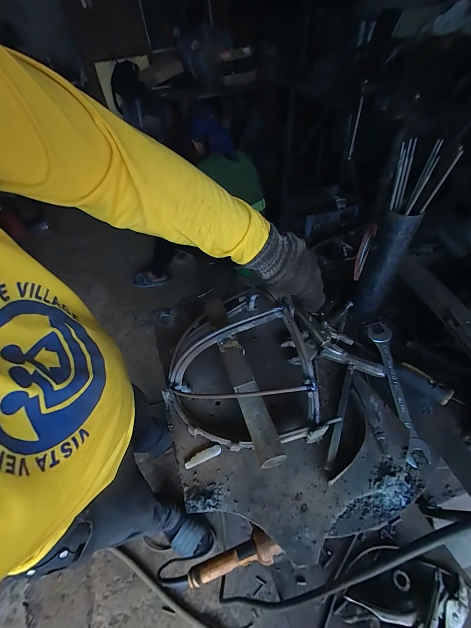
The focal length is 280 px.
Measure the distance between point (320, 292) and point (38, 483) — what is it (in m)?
0.414

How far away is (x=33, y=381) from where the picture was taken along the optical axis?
0.232 metres

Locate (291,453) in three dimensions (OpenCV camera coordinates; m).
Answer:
(0.072, 0.179, 0.362)

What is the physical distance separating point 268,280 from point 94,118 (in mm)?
279

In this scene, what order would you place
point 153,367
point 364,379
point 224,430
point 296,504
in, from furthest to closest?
point 153,367 → point 364,379 → point 224,430 → point 296,504

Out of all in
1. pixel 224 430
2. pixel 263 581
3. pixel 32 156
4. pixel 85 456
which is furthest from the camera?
pixel 263 581

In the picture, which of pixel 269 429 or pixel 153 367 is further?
pixel 153 367

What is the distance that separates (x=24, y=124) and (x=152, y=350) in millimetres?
1370

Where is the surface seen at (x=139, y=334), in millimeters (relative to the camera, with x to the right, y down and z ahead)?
(-522, 113, 1535)

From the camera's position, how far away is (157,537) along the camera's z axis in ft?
3.178

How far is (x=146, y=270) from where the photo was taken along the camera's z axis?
181.4cm

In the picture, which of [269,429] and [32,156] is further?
[269,429]

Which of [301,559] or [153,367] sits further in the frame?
[153,367]

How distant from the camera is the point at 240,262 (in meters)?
0.411

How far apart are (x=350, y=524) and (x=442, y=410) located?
22.2cm

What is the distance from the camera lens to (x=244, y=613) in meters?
0.840

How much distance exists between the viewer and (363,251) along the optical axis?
1.503 feet

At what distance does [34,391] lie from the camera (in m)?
0.227

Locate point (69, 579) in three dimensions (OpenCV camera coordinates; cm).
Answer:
(-54.8, 87.4, 92.6)

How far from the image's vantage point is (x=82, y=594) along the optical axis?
892 mm

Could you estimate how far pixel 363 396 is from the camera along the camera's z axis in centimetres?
41.1

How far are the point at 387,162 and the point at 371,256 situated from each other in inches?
43.65

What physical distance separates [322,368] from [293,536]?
22.3 centimetres
